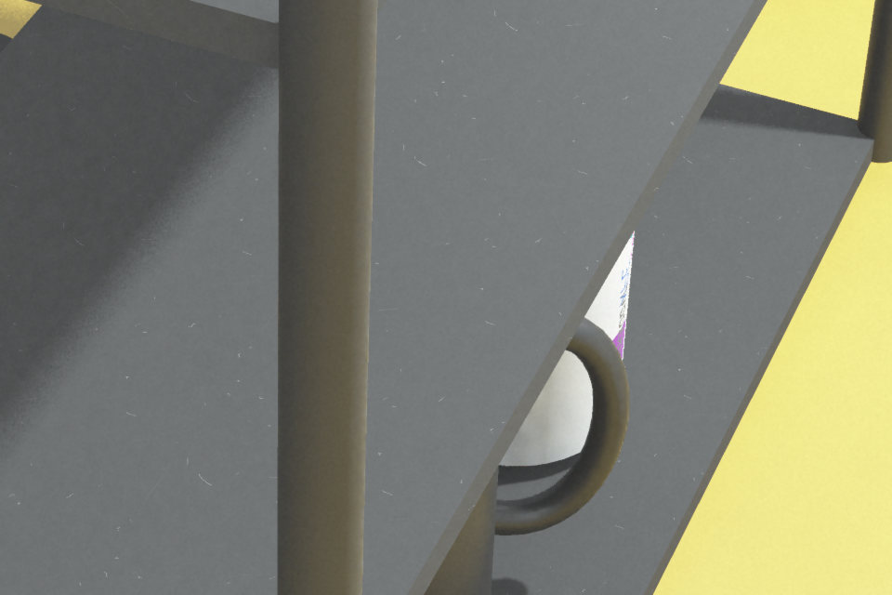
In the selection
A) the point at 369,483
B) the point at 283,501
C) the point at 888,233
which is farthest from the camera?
the point at 888,233

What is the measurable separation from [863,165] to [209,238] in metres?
0.37

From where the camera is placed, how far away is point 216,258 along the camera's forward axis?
77.4cm

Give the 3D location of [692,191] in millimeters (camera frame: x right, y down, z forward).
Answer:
(79, -34, 1078)

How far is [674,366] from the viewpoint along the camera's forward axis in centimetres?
101.2

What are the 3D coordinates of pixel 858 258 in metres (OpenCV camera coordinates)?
(0.131, -0.012, 1.069)

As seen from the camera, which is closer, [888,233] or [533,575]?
[533,575]

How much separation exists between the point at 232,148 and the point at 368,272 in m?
0.23

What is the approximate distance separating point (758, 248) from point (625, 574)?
0.15 meters

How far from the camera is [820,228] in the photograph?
1.06 metres

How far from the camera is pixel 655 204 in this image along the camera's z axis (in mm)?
1071

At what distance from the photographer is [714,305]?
1.03m

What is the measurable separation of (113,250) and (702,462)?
0.860 ft

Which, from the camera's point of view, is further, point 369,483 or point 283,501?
point 369,483

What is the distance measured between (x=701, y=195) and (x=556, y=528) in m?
0.16

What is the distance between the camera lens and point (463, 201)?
794 mm

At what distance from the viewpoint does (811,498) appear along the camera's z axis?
984 millimetres

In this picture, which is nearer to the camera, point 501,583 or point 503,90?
point 503,90

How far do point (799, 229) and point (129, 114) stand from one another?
1.031 ft

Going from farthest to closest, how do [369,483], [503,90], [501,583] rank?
1. [501,583]
2. [503,90]
3. [369,483]

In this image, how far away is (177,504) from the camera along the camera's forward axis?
71.2 centimetres

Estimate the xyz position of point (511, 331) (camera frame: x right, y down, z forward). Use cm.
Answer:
(1.5, 0.8, 75.8)

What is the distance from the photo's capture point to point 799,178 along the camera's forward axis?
1.08 m
